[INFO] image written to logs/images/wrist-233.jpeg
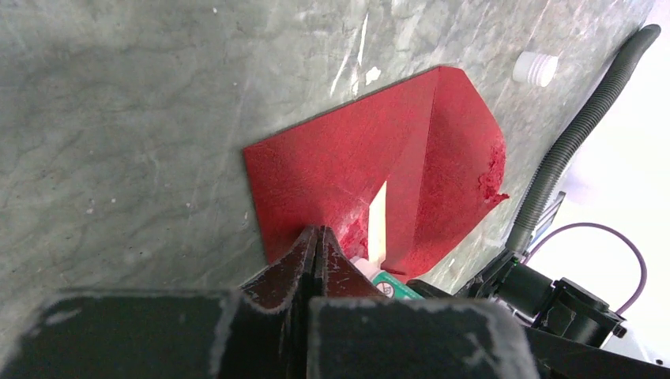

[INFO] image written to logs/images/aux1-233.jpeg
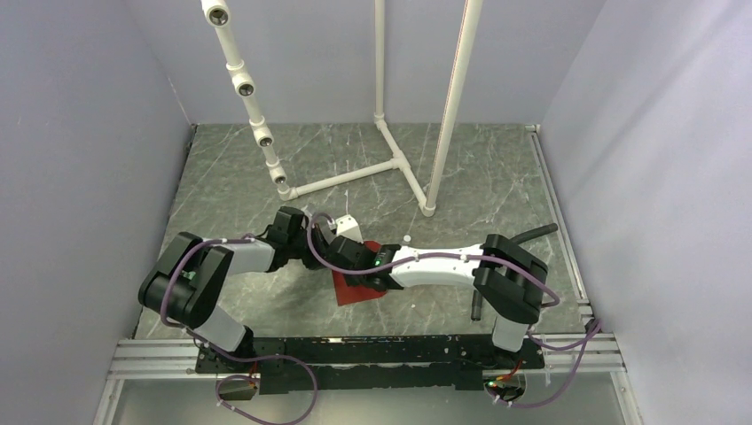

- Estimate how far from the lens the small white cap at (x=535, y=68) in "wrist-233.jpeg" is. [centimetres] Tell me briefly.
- 22.5 centimetres, roughly.
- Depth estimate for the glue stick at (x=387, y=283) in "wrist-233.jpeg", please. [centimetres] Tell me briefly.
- Its depth is about 17.1 centimetres.
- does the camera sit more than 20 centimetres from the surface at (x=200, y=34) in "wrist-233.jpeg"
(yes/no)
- no
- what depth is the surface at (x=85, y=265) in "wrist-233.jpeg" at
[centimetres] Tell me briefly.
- It's roughly 9.1 centimetres from the lens.
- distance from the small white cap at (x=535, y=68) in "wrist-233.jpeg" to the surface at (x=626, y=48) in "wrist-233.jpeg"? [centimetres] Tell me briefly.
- That's roughly 33.8 centimetres.
